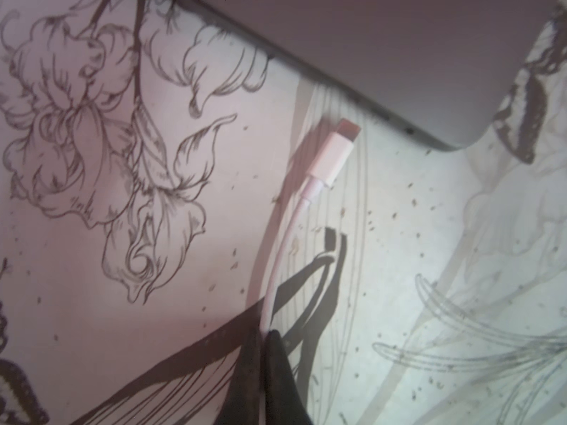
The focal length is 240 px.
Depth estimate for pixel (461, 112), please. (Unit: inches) 3.5 inches
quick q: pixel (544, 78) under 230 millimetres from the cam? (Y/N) Y
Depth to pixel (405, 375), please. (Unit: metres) 0.100 metres
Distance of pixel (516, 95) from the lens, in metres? 0.103 metres
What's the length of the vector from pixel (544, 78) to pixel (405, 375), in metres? 0.123 metres
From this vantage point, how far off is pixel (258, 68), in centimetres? 9.7 centimetres
